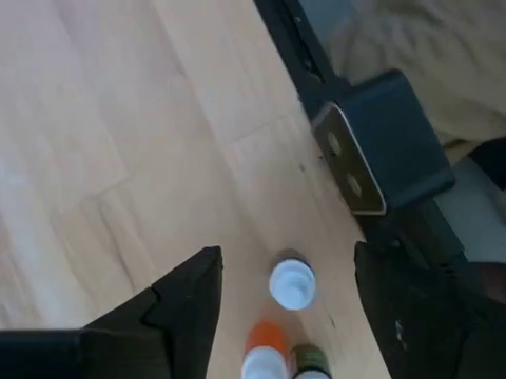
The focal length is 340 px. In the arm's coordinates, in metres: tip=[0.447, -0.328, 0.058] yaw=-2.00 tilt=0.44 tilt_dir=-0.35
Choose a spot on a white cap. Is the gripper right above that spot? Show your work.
White cap: at (292, 277)
Where the gripper would land: (280, 243)
Error right in the picture ≈ 0.003 m
Error up in the picture ≈ -0.012 m
Picture right, in the arm's axes = (cos(yaw), sin(yaw)) = (cos(-2.00), sin(-2.00)) = (-0.416, -0.909)
Picture up, in the arm's axes = (-sin(yaw), cos(yaw)) = (0.909, -0.416)
Move = error right × picture right + error up × picture up = 0.003 × (-0.416, -0.909) + (-0.012) × (0.909, -0.416) = (-0.012, 0.002) m
New position = tip + move = (0.447, -0.328) + (-0.012, 0.002) = (0.435, -0.326) m
Length of the move = √((-0.012)² + 0.002²) = 0.012 m
Lined up (within 0.02 m)? 0.012 < 0.02, so yes
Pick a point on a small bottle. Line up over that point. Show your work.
Small bottle: at (267, 351)
Where the gripper would land: (280, 243)
Error right in the picture ≈ -0.006 m
Error up in the picture ≈ -0.041 m
Picture right, in the arm's axes = (cos(yaw), sin(yaw)) = (cos(-2.00), sin(-2.00)) = (-0.416, -0.909)
Picture up, in the arm's axes = (-sin(yaw), cos(yaw)) = (0.909, -0.416)
Move = error right × picture right + error up × picture up = -0.006 × (-0.416, -0.909) + (-0.041) × (0.909, -0.416) = (-0.035, 0.023) m
New position = tip + move = (0.447, -0.328) + (-0.035, 0.023) = (0.412, -0.305) m
Length of the move = √((-0.035)² + 0.023²) = 0.042 m
Lined up to begin with (within 0.02 m)? 0.042 ≥ 0.02, so no
